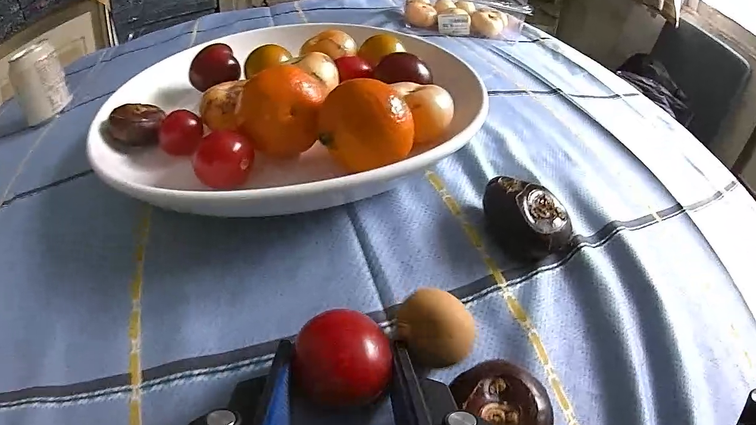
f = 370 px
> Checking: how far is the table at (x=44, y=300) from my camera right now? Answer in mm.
144 millimetres
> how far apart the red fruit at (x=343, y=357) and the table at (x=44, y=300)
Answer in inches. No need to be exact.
6 inches
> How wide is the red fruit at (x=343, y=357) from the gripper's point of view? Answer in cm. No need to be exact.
3 centimetres
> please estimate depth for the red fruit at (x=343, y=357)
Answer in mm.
101 millimetres
